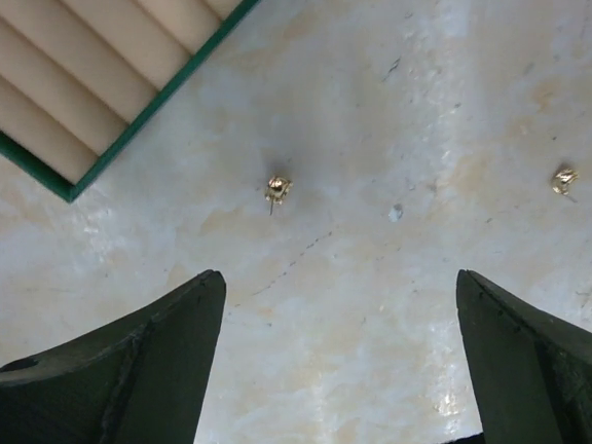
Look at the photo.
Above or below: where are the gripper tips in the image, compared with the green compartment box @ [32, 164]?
Below.
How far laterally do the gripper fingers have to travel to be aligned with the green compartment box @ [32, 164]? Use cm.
Left by 10.6cm.
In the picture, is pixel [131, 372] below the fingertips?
Yes.
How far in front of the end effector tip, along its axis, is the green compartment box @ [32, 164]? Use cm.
3.2cm.
